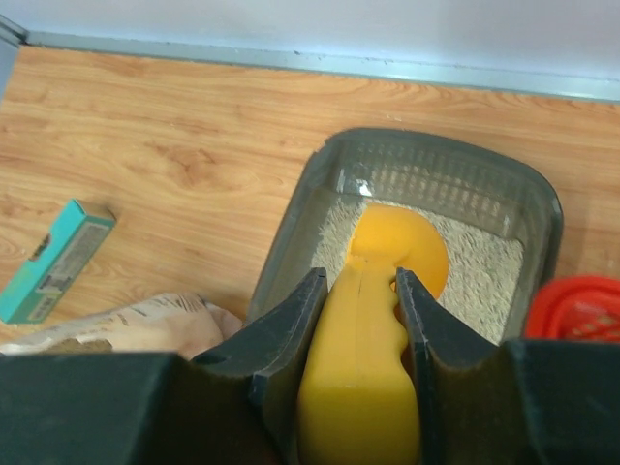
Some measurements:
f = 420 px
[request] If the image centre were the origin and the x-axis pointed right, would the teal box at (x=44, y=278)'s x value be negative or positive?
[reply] Negative
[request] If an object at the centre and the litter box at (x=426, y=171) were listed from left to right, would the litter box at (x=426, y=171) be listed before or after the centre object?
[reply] After
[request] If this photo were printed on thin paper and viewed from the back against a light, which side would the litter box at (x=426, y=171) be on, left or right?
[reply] Left
